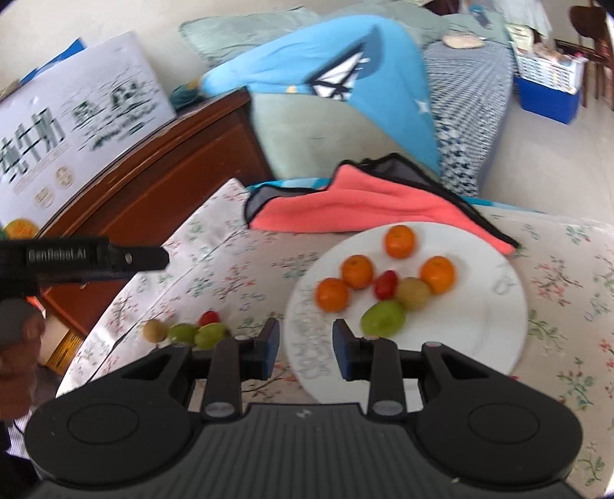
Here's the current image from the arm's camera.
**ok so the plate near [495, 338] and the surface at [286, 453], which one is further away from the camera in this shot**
the plate near [495, 338]

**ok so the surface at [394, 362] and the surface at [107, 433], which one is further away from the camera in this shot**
the surface at [394, 362]

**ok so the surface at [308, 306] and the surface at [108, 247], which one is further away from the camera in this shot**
the surface at [308, 306]

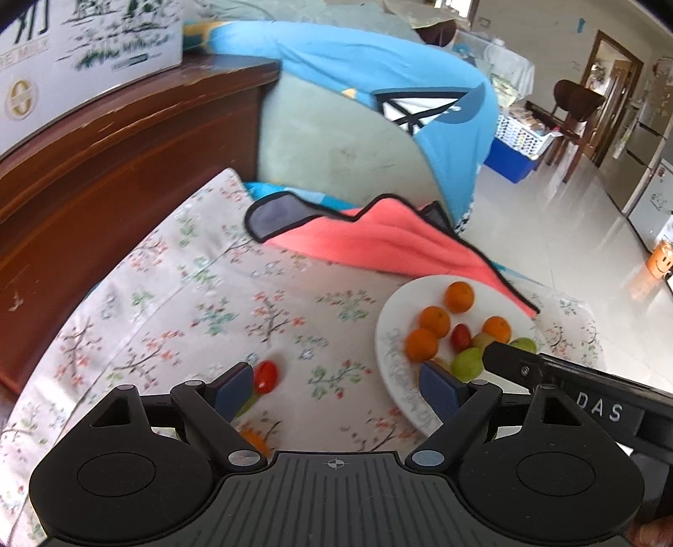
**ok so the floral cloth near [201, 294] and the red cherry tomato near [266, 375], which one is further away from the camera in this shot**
the floral cloth

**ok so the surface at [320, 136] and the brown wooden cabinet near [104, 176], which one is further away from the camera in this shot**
the surface at [320, 136]

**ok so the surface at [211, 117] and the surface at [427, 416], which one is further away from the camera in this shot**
the surface at [211, 117]

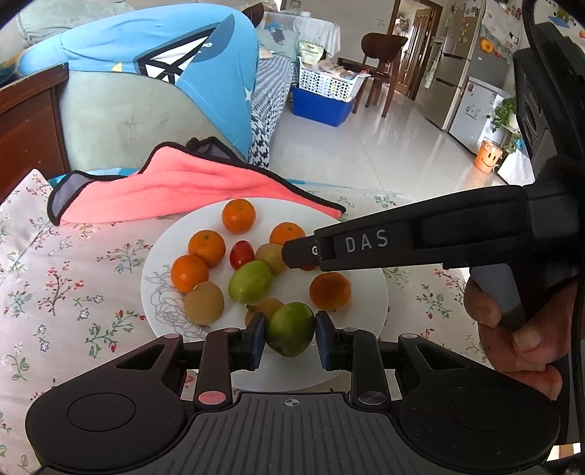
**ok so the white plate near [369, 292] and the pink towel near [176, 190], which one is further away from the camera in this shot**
the pink towel

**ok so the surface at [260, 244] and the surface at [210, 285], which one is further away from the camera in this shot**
the surface at [260, 244]

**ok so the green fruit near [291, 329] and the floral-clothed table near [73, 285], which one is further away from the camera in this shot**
the floral-clothed table

